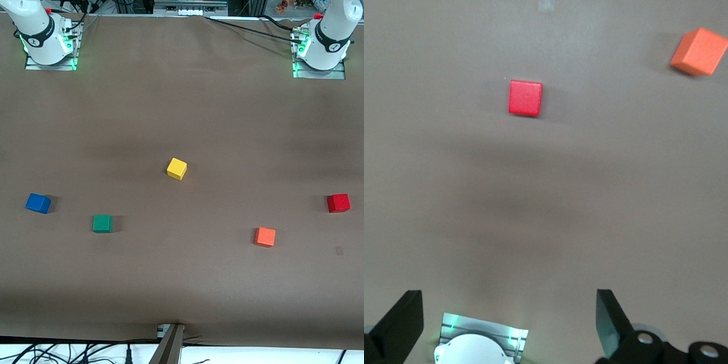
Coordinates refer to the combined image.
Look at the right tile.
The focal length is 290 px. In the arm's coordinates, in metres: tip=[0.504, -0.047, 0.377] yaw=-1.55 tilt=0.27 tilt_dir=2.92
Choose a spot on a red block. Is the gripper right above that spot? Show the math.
Red block: at (526, 98)
Going straight down, the gripper lands at: (536, 145)
Offset right in the picture ≈ -0.013 m
Offset up in the picture ≈ 0.084 m
Picture right, in the arm's axes = (cos(yaw), sin(yaw)) = (cos(-1.55), sin(-1.55)) = (0.021, -1.000)
Picture up, in the arm's axes = (-sin(yaw), cos(yaw)) = (1.000, 0.021)
Move = offset right * picture right + offset up * picture up = -0.013 * (0.021, -1.000) + 0.084 * (1.000, 0.021) = (0.084, 0.015) m
Target = tip + move = (0.504, -0.047) + (0.084, 0.015) = (0.588, -0.032) m
Length of the move = sqrt(0.084^2 + 0.015^2) = 0.085 m
Lined up (within 0.02 m)? 0.085 >= 0.02, so no
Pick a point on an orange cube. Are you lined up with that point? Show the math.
Orange cube: at (699, 52)
Going straight down, the gripper lands at: (536, 145)
Offset right in the picture ≈ 0.239 m
Offset up in the picture ≈ 0.144 m
Picture right, in the arm's axes = (cos(yaw), sin(yaw)) = (cos(-1.55), sin(-1.55)) = (0.021, -1.000)
Picture up, in the arm's axes = (-sin(yaw), cos(yaw)) = (1.000, 0.021)
Move = offset right * picture right + offset up * picture up = 0.239 * (0.021, -1.000) + 0.144 * (1.000, 0.021) = (0.149, -0.236) m
Target = tip + move = (0.504, -0.047) + (0.149, -0.236) = (0.653, -0.283) m
Length of the move = sqrt(0.149^2 + (-0.236)^2) = 0.279 m
Lined up (within 0.02 m)? 0.279 >= 0.02, so no
